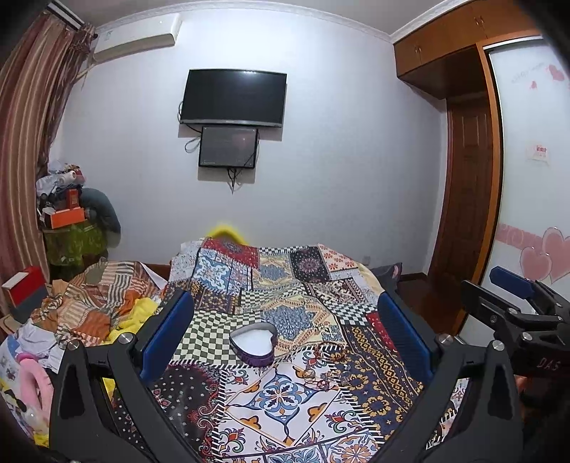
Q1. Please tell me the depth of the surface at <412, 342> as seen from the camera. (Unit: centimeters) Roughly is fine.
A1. 7cm

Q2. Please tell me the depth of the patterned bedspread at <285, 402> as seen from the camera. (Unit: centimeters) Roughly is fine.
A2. 24cm

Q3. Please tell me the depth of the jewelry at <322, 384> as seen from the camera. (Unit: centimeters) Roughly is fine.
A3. 28cm

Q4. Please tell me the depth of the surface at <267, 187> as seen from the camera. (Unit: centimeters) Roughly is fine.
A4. 156cm

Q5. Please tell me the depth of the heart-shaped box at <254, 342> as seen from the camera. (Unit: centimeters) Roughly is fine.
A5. 40cm

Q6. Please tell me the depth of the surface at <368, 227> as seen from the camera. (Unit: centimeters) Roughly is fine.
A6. 180cm

